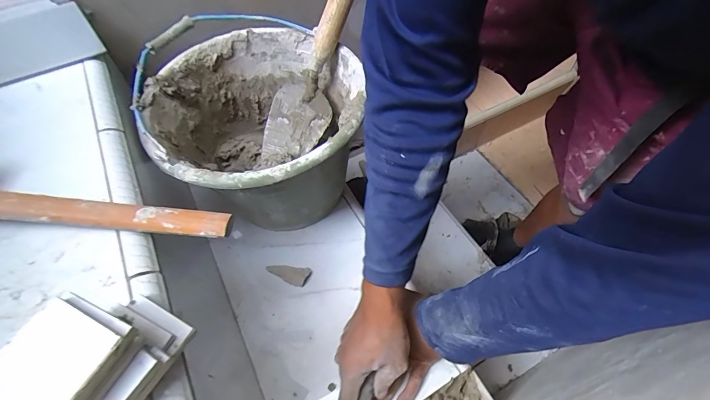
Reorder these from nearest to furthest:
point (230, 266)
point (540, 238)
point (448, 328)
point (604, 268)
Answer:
point (604, 268)
point (540, 238)
point (448, 328)
point (230, 266)

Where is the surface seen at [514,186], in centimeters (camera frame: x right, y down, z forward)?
(55.9, -4.7, 118.1)

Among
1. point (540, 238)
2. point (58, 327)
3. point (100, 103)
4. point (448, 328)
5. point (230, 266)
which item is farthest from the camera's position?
point (230, 266)

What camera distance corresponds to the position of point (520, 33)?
0.478m

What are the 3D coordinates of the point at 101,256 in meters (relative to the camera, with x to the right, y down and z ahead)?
(-0.223, 0.051, 0.323)

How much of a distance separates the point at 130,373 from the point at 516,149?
1.302 metres

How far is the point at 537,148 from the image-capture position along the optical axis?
1.244 metres

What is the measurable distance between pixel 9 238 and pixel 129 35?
369 millimetres

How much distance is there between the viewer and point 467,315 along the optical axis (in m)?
0.320

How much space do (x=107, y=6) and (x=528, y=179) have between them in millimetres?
1171

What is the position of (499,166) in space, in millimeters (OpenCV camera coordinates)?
(524, -120, 1232)

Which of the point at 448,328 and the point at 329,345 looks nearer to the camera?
the point at 448,328

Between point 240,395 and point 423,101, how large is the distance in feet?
1.412

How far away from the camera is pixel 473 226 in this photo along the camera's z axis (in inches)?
40.93

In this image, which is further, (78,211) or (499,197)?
(499,197)

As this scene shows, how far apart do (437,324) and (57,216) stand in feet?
1.224

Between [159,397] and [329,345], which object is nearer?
[159,397]

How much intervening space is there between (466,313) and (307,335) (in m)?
0.261

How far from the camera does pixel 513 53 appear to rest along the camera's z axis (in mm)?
512

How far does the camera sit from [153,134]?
1.501 ft

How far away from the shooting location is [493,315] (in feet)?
0.940

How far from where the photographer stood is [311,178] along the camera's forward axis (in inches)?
18.74

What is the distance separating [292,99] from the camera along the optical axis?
0.562 m
